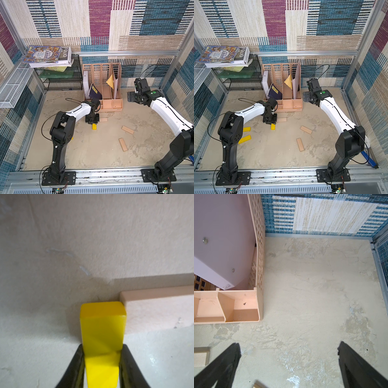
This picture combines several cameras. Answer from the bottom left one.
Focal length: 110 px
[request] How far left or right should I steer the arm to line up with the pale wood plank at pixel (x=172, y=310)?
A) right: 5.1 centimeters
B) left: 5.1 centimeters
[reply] A
